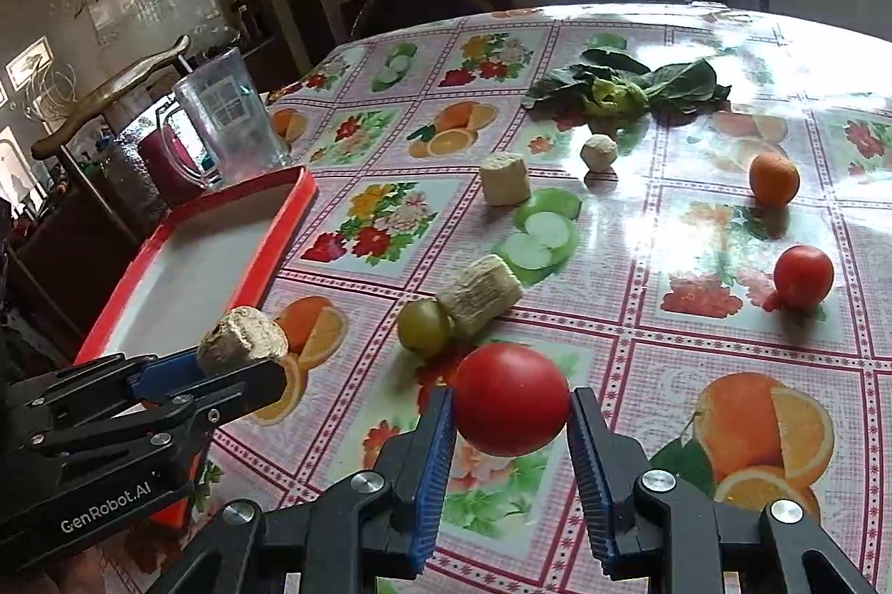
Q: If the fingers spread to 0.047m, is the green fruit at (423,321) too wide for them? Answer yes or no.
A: no
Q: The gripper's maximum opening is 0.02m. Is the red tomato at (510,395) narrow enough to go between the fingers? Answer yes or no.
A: no
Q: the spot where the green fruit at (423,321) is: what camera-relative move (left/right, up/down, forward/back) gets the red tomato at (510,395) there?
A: 0.040m to the left, then 0.010m up, then 0.095m forward
